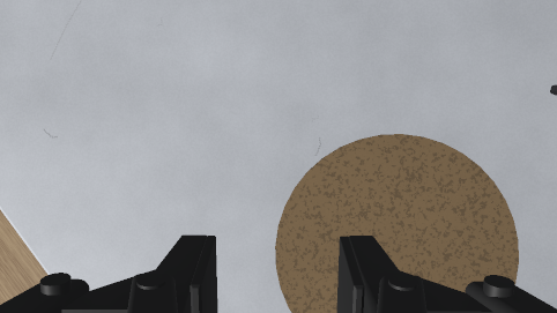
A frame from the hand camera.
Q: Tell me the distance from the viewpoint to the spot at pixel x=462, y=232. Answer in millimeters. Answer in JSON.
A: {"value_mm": 209}
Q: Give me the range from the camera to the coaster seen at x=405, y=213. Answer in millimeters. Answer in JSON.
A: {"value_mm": 211}
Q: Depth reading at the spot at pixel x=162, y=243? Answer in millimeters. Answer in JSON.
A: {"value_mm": 221}
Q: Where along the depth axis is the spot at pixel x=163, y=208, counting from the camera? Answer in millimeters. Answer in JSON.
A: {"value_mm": 221}
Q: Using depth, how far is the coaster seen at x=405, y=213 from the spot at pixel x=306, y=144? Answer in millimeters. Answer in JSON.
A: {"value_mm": 48}
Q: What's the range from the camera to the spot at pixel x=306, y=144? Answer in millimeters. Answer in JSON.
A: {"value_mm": 217}
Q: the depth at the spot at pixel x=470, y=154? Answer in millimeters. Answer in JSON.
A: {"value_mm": 213}
